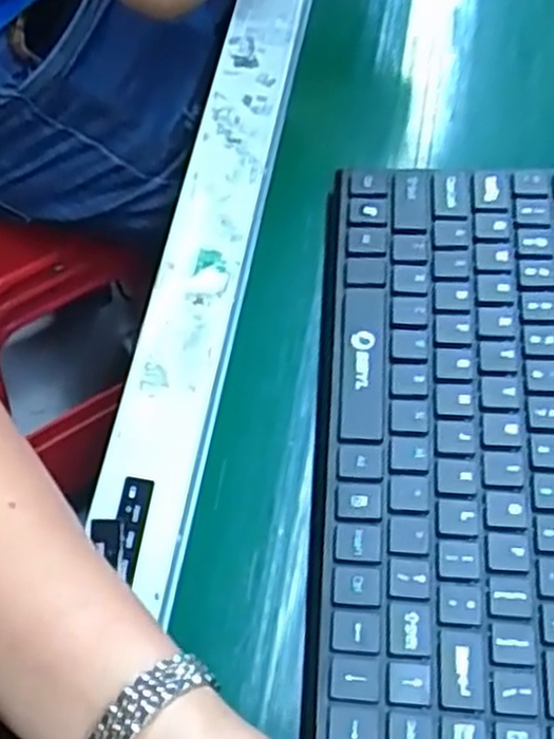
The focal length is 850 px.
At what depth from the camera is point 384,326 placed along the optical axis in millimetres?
410

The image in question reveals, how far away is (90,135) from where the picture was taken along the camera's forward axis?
2.198 feet

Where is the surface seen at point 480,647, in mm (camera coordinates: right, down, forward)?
(77, 106, 321)

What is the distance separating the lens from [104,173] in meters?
0.696

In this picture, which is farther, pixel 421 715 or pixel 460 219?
pixel 460 219

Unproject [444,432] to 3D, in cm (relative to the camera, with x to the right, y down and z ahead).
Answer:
(7.1, 2.9, 37.7)

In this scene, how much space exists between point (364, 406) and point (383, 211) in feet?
0.374

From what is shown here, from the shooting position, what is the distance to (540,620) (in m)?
0.329

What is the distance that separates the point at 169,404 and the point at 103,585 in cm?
13.4

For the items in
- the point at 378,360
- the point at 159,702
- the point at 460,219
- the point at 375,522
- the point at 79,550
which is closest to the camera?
the point at 159,702

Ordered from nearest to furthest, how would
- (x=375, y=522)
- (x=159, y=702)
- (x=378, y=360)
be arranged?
(x=159, y=702) < (x=375, y=522) < (x=378, y=360)

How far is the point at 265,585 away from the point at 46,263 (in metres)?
0.557

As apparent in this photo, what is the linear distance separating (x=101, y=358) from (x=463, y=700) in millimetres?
1149

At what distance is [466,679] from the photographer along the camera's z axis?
313mm

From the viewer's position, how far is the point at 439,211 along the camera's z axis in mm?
448

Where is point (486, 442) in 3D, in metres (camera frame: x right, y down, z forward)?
(0.088, 0.033, 0.375)

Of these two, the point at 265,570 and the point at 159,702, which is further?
the point at 265,570

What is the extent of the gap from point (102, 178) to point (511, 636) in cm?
50.4

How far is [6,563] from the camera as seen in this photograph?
0.848ft

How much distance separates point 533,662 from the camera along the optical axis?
1.044 feet

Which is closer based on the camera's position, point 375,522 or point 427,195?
point 375,522

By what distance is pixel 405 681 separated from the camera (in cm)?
31.3

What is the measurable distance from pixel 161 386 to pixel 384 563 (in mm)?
130
